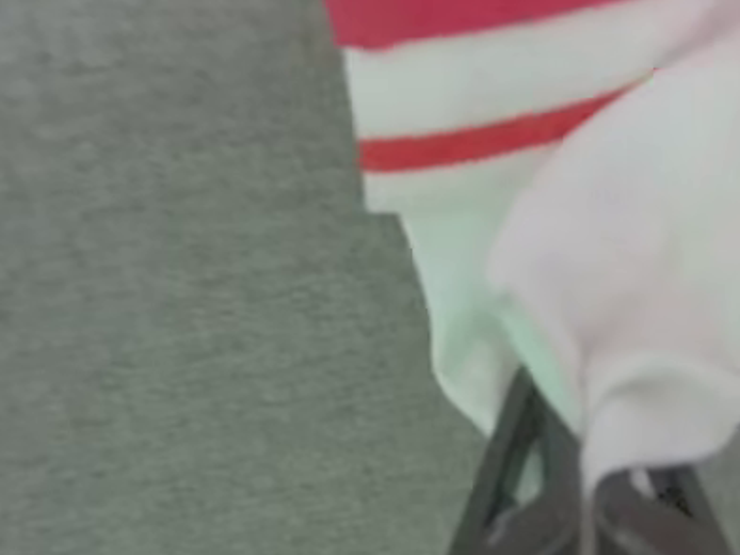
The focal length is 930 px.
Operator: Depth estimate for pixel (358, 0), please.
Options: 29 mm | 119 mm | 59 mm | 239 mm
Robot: 119 mm
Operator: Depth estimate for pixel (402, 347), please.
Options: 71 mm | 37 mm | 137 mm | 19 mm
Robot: 137 mm
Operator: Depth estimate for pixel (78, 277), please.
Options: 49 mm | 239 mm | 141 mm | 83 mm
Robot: 141 mm
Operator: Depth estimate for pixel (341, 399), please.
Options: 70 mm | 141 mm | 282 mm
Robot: 141 mm
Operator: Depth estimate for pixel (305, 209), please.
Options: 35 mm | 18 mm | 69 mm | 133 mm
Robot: 133 mm
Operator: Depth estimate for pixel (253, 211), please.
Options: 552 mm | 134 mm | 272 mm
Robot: 134 mm
